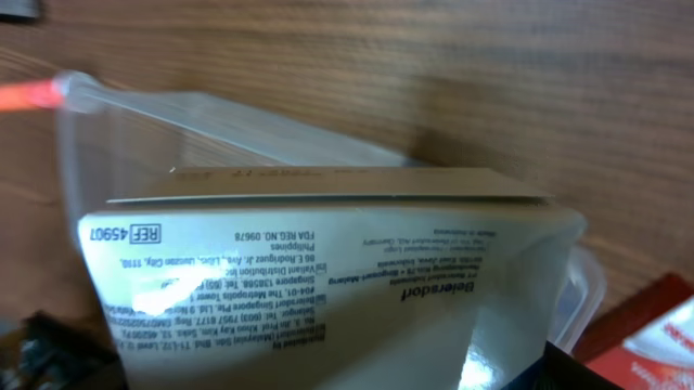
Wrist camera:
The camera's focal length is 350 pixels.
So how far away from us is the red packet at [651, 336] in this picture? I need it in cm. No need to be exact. About 22 cm.
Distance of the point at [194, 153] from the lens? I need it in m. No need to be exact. It's 0.32 m away.
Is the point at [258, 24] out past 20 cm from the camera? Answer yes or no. Yes.
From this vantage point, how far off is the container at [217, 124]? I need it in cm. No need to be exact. About 31 cm from the camera.
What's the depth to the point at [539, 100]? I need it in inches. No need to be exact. 9 in or so.
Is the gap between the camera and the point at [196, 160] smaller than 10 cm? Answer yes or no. No.
